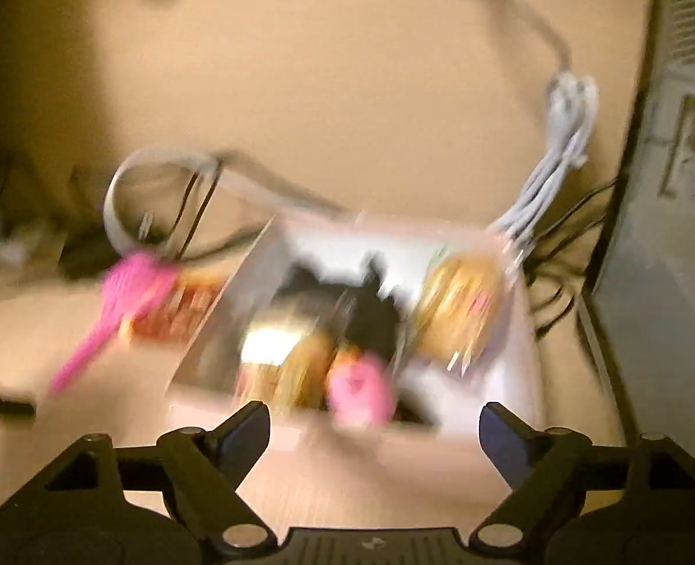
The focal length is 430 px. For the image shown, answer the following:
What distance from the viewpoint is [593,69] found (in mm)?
285

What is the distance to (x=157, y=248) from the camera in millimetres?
421

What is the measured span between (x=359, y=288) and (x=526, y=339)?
0.352 feet

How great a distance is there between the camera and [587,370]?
0.980ft

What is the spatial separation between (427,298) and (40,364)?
0.34 m

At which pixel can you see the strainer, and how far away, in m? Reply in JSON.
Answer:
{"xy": [130, 291], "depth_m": 0.353}

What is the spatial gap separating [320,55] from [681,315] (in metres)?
0.33

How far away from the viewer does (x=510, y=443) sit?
0.10 metres

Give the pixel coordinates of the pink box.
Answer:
(519, 379)

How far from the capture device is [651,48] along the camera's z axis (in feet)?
0.66

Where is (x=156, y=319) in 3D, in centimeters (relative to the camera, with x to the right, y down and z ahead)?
(-16.2, 3.0, 34.1)

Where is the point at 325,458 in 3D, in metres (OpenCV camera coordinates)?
(-0.012, 0.091, 0.212)

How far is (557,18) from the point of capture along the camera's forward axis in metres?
0.27

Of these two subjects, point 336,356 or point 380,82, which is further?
point 380,82

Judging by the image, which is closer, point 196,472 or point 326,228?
point 196,472

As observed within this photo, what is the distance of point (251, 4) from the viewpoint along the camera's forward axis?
1.000 feet

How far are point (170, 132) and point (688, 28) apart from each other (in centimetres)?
45.1

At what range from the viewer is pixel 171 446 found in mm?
82

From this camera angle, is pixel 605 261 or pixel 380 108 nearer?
pixel 605 261
